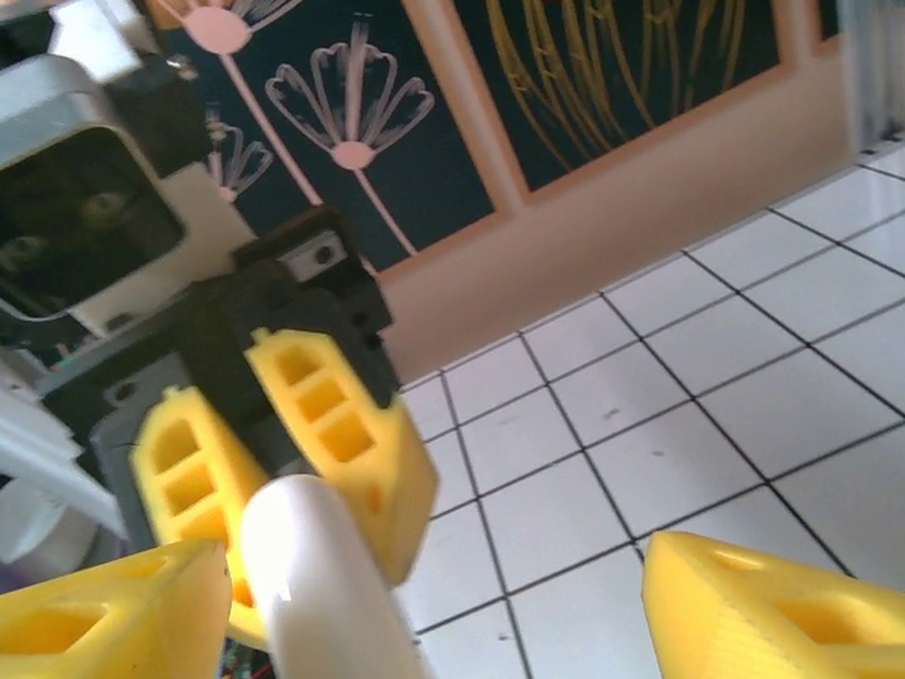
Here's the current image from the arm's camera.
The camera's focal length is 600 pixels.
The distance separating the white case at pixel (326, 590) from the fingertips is 2 centimetres.
